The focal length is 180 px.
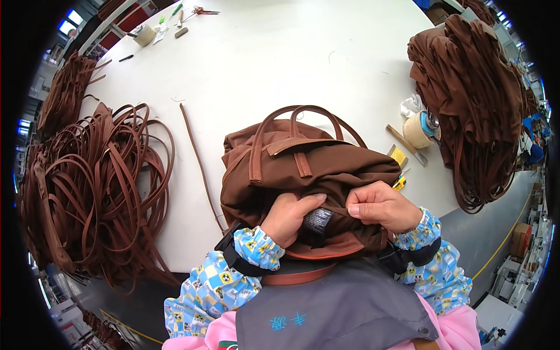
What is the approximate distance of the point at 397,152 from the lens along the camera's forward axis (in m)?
0.400

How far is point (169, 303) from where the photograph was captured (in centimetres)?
17.1

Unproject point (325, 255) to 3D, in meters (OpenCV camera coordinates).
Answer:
(0.054, 0.105, 0.227)

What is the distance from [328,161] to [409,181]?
32.0cm

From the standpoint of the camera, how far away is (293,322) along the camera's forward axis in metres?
0.138

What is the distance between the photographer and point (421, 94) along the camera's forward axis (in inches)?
15.47

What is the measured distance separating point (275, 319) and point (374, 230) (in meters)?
0.170

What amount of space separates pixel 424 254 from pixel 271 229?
0.224 meters

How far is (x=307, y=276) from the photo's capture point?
23.0 cm

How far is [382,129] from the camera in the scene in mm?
411

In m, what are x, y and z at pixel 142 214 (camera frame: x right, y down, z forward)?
(-0.371, 0.092, 0.345)

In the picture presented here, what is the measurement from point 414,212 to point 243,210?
0.254 metres

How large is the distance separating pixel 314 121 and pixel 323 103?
57 millimetres

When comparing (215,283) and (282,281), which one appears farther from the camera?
(282,281)

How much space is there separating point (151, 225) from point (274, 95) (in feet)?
1.577

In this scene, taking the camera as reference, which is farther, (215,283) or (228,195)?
(228,195)

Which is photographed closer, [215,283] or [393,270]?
[215,283]

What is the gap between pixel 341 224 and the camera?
229 millimetres

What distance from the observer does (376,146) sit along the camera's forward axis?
1.325ft

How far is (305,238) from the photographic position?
0.262m

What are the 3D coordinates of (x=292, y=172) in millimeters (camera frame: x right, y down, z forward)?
(9, -9, 233)
